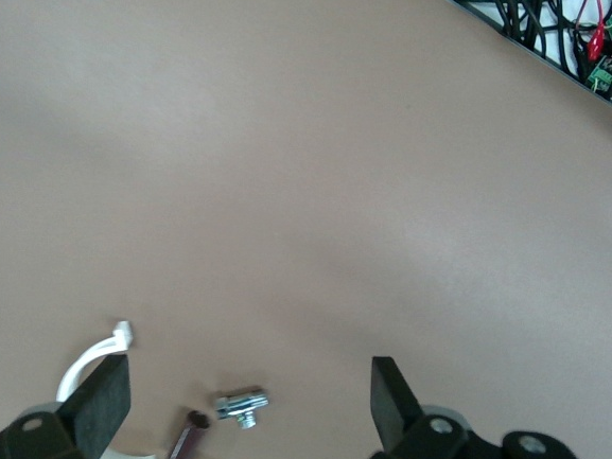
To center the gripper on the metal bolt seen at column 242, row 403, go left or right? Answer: left
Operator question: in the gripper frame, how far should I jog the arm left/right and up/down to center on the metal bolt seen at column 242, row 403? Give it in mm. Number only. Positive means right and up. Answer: (-29, -173)
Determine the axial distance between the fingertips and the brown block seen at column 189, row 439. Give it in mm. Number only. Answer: 288
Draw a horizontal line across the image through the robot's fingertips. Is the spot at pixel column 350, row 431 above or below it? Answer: below
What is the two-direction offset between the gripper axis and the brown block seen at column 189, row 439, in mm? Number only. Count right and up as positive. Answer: (-90, -212)
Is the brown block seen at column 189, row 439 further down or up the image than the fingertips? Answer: down
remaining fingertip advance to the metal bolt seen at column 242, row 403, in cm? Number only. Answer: 30
